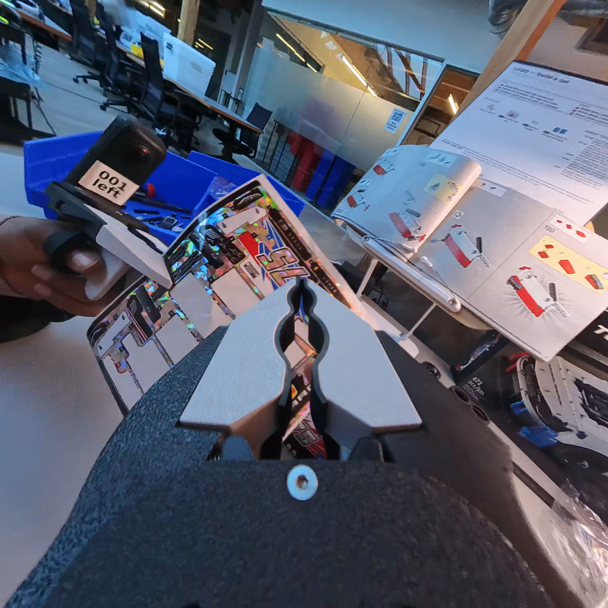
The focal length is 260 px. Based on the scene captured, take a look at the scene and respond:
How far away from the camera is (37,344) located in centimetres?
24.7

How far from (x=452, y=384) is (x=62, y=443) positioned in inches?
24.07

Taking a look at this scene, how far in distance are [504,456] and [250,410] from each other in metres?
0.54

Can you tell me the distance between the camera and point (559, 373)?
424mm

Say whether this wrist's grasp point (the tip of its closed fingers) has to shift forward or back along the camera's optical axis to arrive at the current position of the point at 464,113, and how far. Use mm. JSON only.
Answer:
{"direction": "forward", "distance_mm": 341}

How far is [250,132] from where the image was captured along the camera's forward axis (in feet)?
11.47

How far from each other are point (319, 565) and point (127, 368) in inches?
7.12

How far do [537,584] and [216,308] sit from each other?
0.16m

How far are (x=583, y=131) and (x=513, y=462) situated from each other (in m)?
0.56

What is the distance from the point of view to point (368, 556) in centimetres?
4.1

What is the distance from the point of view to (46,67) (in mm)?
3691

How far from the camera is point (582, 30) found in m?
2.49

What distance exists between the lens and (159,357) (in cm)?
16.9

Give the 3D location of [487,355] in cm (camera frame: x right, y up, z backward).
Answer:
(36.5, -10.3, -50.9)

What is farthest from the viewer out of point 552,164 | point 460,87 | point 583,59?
point 460,87

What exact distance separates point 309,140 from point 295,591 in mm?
5587

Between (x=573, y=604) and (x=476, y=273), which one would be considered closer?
(x=573, y=604)

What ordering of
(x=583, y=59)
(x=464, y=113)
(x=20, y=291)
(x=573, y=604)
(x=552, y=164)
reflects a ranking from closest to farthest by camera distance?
(x=573, y=604)
(x=20, y=291)
(x=552, y=164)
(x=464, y=113)
(x=583, y=59)

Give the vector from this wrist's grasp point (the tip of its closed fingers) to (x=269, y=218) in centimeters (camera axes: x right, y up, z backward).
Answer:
(-2.3, 4.2, -1.5)

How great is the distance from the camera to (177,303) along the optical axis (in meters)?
0.17

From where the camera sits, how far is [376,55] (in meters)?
3.78

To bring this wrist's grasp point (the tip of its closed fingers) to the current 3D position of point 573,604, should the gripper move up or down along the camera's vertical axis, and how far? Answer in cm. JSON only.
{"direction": "down", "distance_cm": 6.2}

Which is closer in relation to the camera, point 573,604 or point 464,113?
point 573,604

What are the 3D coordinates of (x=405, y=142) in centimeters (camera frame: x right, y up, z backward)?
(148.3, 234.6, -371.7)

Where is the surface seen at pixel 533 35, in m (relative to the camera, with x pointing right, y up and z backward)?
(1.633, 1.911, -1.818)

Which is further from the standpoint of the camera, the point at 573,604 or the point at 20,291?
the point at 20,291

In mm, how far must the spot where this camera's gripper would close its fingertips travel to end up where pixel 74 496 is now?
224
